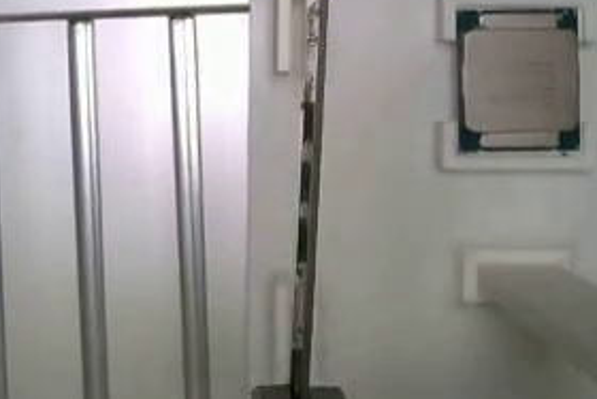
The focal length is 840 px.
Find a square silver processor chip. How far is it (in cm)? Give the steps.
Pixel: (521, 56)
Edges: (519, 11), (519, 150)
Apparent size = 150 - 11 = 139 px
Physical size ≈ 5.1 cm
Distance = focal length * physical size / apparent size = 840 * 5.1 / 139 = 30.8 cm
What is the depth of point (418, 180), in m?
0.317
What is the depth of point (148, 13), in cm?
32.9
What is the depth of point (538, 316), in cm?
24.9
